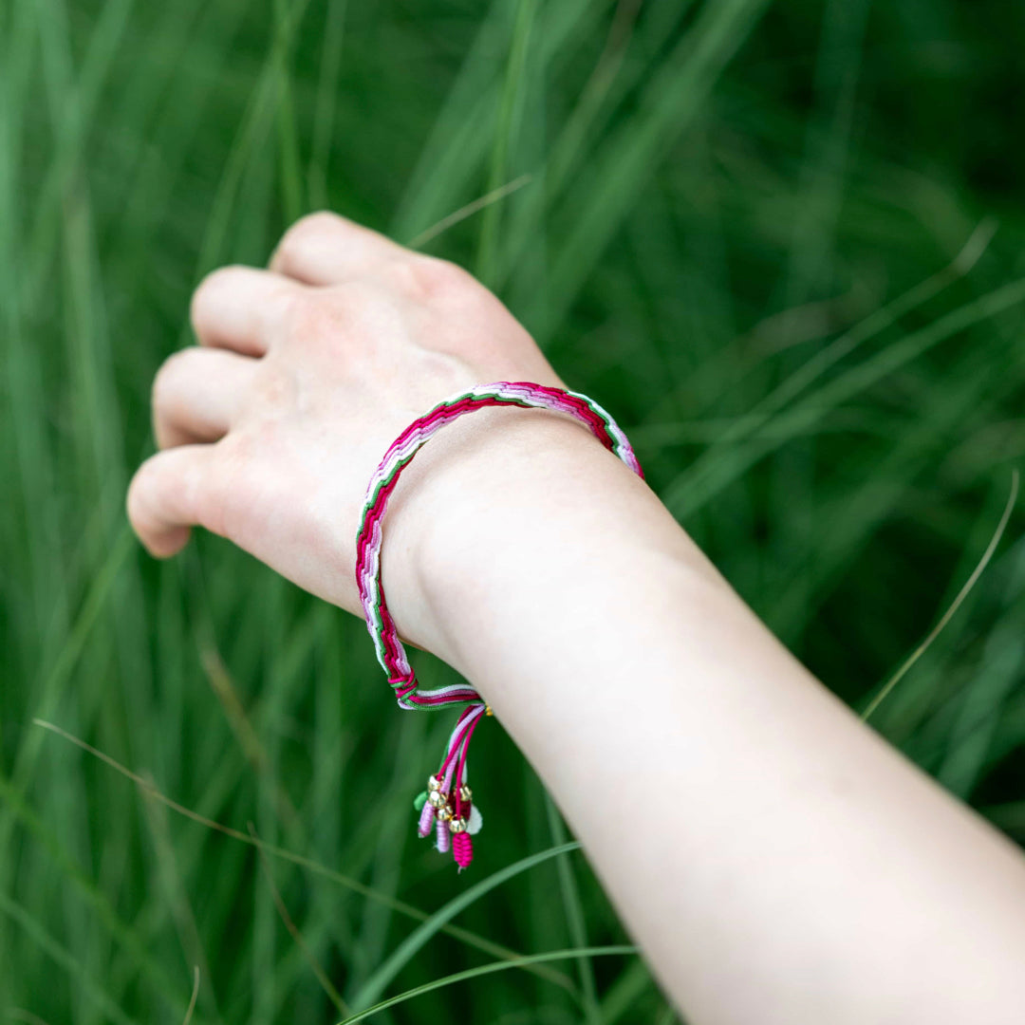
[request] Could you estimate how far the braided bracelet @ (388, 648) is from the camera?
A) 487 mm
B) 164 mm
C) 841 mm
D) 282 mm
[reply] D
